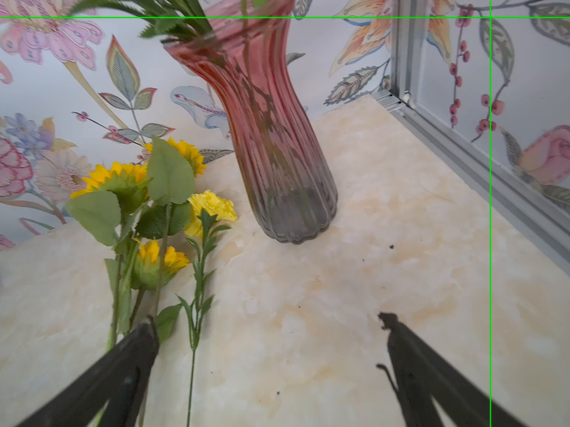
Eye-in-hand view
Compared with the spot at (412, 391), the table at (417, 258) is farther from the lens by 15.5 centimeters.
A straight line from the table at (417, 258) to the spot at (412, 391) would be 17.8 centimeters long.
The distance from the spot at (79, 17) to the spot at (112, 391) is 43.8 centimeters.
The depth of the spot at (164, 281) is 30.1 centimeters.
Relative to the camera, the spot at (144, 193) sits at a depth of 33.4 centimeters.
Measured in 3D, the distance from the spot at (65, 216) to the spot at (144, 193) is 33.1 centimeters.
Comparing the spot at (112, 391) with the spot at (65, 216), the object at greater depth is the spot at (65, 216).
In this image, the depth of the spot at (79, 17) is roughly 29.8 centimeters.
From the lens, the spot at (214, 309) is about 27.1 centimeters away.
